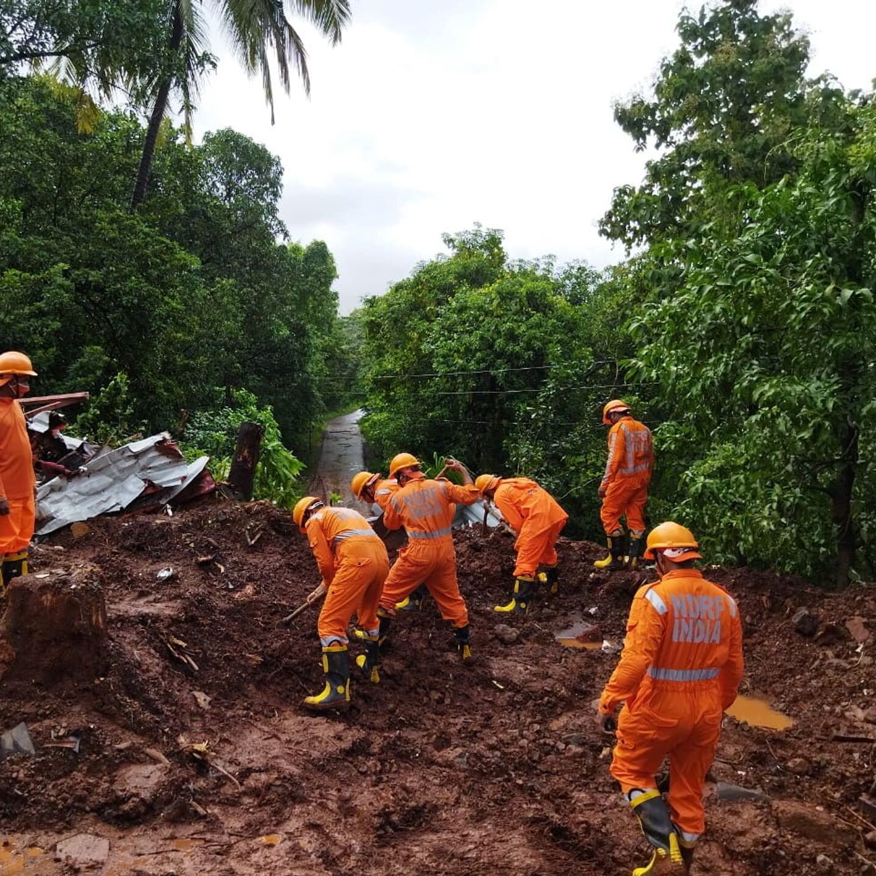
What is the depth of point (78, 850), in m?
3.348
